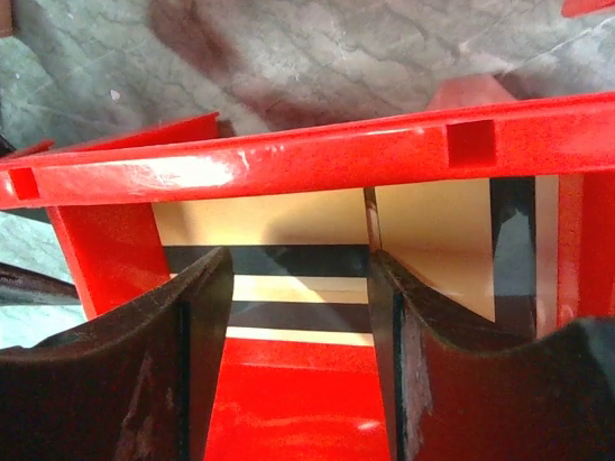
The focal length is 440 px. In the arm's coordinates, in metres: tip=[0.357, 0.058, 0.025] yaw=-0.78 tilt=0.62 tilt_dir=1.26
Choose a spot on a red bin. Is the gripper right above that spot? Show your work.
Red bin: pixel (285, 156)
Going straight down, the gripper lands at: (319, 236)
Error right in the picture: about 0.014 m (measured in the arm's xy plane; from this camera angle, the point appears left of the landing spot)
Error up in the picture: about 0.047 m
Picture right, in the arm's axes = (cos(yaw), sin(yaw)) = (cos(-0.78), sin(-0.78)) = (0.711, -0.703)
Picture up, in the arm's axes = (-sin(yaw), cos(yaw)) = (0.703, 0.711)
Move = error right * picture right + error up * picture up = 0.014 * (0.711, -0.703) + 0.047 * (0.703, 0.711) = (0.043, 0.024) m
Target = tip + move = (0.357, 0.058) + (0.043, 0.024) = (0.400, 0.082) m
Length of the move = sqrt(0.043^2 + 0.024^2) = 0.049 m
Lined up (within 0.02 m)? 0.049 >= 0.02, so no
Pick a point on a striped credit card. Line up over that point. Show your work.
Striped credit card: pixel (442, 234)
Going straight down, the gripper lands at: (319, 236)
Error right in the picture: about 0.043 m
Error up in the picture: about 0.006 m
Picture right, in the arm's axes = (cos(yaw), sin(yaw)) = (cos(-0.78), sin(-0.78)) = (0.711, -0.703)
Picture up, in the arm's axes = (-sin(yaw), cos(yaw)) = (0.703, 0.711)
Move = error right * picture right + error up * picture up = 0.043 * (0.711, -0.703) + 0.006 * (0.703, 0.711) = (0.035, -0.026) m
Target = tip + move = (0.357, 0.058) + (0.035, -0.026) = (0.392, 0.032) m
Length of the move = sqrt(0.035^2 + (-0.026)^2) = 0.044 m
Lined up before moving (within 0.02 m)? 0.044 >= 0.02, so no
